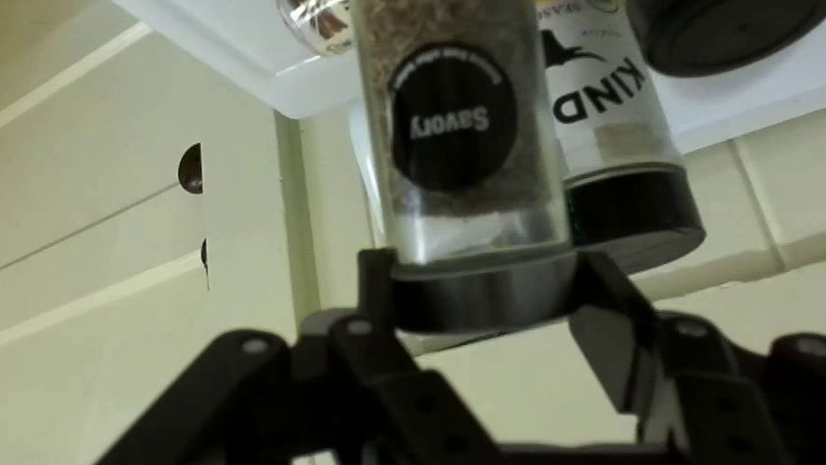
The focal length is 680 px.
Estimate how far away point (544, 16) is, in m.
0.256
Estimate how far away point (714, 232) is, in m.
0.408
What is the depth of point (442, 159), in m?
0.145
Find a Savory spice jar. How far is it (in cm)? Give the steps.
Position in the image: (460, 123)
Edge pixels: (367, 106), (544, 80)
Span in pixels = √((544 − 367)² + (106 − 80)²) = 179 px
Real span ≈ 4.0 cm
Distance from the camera = focal length × real span ÷ span in pixels = 680 × 4.0 ÷ 179 = 15.2 cm
